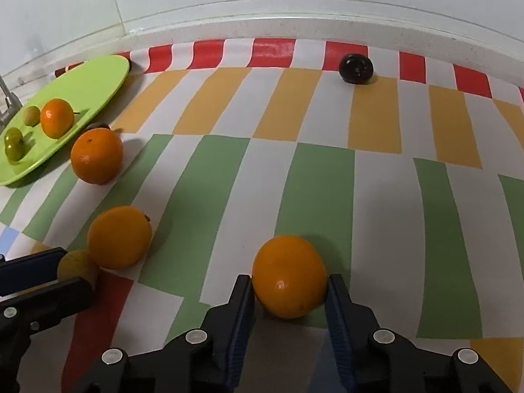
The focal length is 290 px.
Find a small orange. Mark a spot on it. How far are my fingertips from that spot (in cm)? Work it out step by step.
Where the fingertips would meet: pixel (291, 284), depth ≈ 12.9 cm
Small orange: pixel (288, 272), depth ≈ 10.4 cm
Ahead = object depth − fingertip depth = 10.4 − 12.9 = -2.5 cm
Right of the fingertips ≈ -0.1 cm
Down from the fingertips ≈ -1.2 cm
Total distance = √(ahead² + right² + down²) = √((-2.5)² + (-0.1)² + (-1.2)²) = 2.8 cm
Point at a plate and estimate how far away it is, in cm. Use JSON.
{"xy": [89, 86], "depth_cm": 26.3}
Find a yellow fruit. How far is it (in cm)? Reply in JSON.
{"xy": [120, 235], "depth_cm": 12.3}
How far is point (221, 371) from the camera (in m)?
0.067
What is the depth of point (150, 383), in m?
0.062
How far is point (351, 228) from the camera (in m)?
0.147
